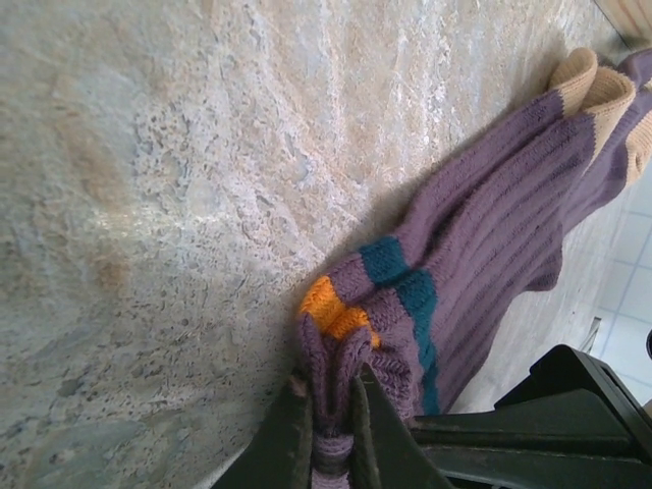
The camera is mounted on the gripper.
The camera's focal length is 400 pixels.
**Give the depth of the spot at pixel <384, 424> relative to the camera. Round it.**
6 centimetres.

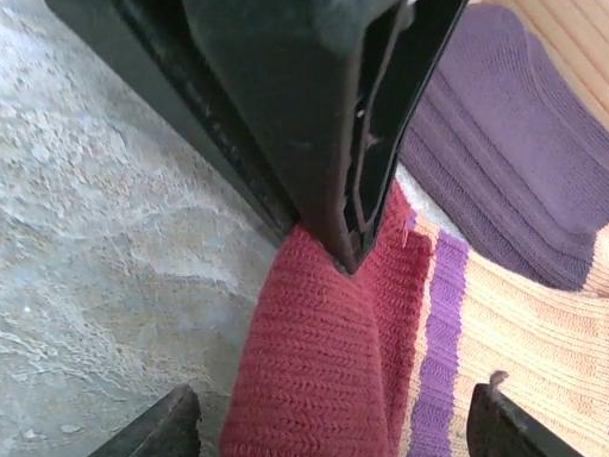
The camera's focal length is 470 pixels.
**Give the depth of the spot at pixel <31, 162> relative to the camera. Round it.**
11 centimetres.

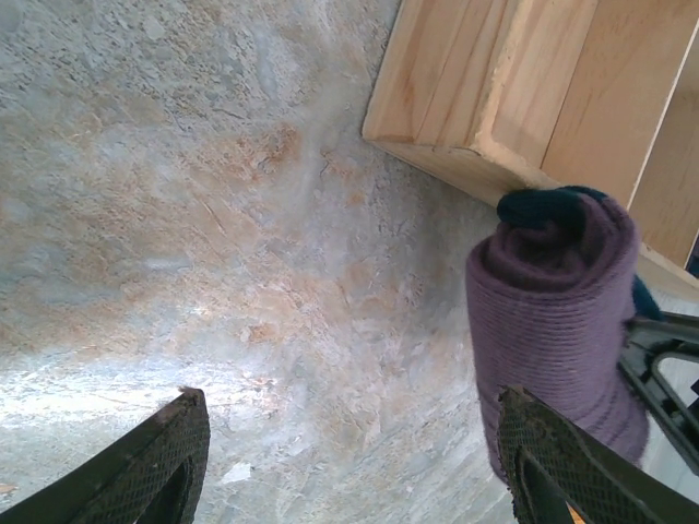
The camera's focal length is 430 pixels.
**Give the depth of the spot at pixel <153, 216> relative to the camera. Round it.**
12 centimetres.

